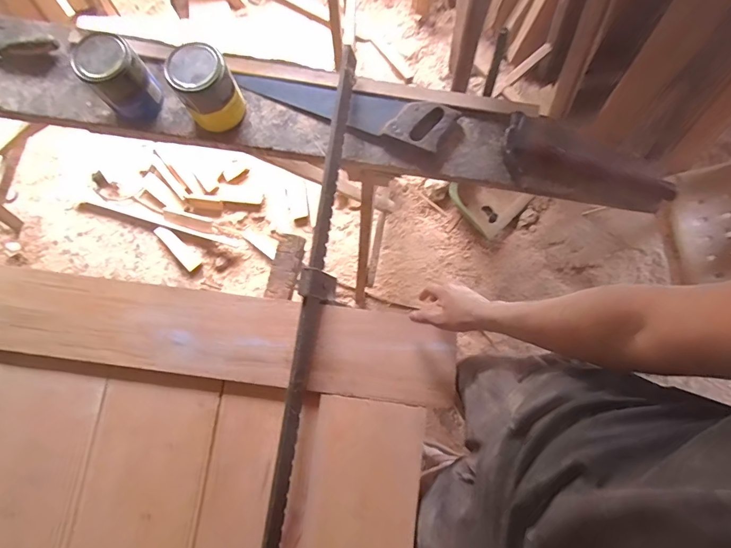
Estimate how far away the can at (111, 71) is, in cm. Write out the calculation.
Edges: (80, 39), (159, 113)
Physical size ~ 20.1 cm
Size in the image = sqrt((159 - 80)**2 + (113 - 39)**2) = 108 px
Focal length ~ 420 px
Distance from the camera = focal length * physical size / size in the image = 420 * 20.1 / 108 = 78.2 cm
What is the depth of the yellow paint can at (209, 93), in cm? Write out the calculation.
Edges: (178, 46), (236, 127)
Physical size ~ 18.6 cm
Size in the image = sqrt((236 - 178)**2 + (127 - 46)**2) = 100 px
Distance from the camera = focal length * physical size / size in the image = 420 * 18.6 / 100 = 78.1 cm
